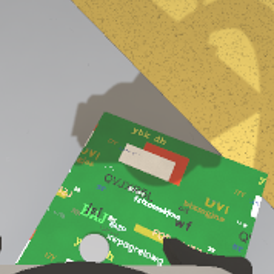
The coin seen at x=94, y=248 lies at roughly 8.8 in from the camera.
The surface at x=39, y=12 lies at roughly 14.9 in from the camera.
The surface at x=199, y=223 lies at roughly 9.6 in from the camera.
